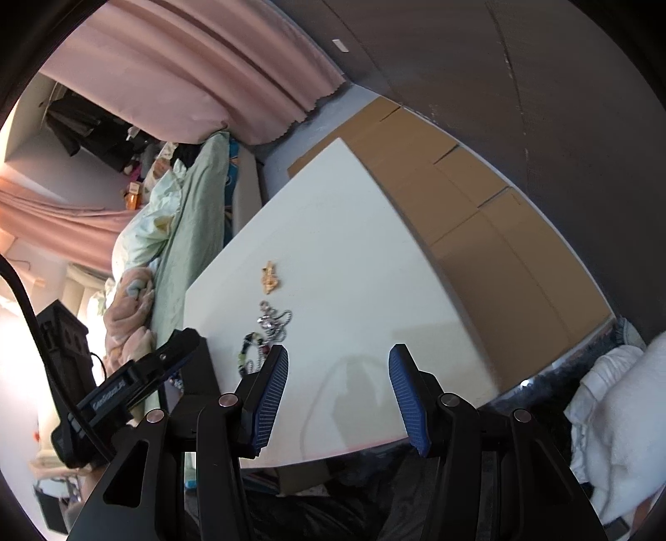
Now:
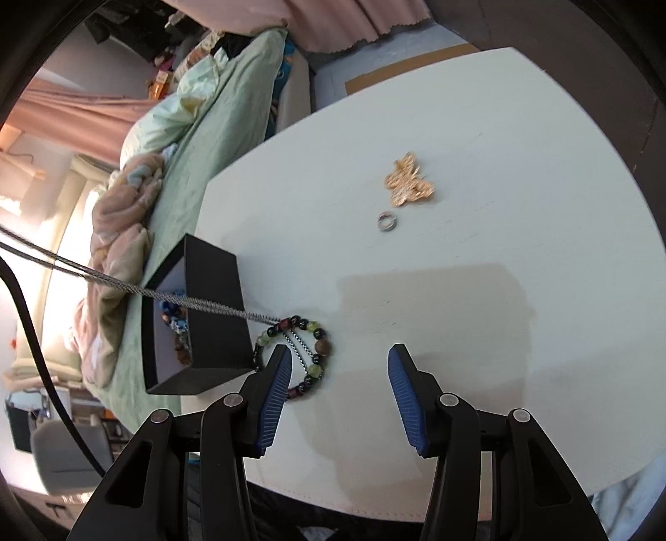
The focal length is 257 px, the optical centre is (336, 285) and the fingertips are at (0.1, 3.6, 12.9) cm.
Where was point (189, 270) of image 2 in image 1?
[182, 355]
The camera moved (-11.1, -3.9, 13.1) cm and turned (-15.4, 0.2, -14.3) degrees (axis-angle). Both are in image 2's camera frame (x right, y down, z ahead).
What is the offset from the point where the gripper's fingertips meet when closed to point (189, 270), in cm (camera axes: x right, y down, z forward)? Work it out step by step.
In image 1: (182, 355)
Lens distortion: too large to triangulate
Depth by eye ≈ 17.7 cm
Right of the camera ≈ -11.5 cm
Down from the camera ≈ -1.2 cm
From the fingertips = (right, down, depth) − fingertips = (-11.5, -1.2, 17.7) − (0.1, 3.6, 12.9) = (-11.6, -4.8, 4.8) cm
Would the fingertips close on that exact spot? no
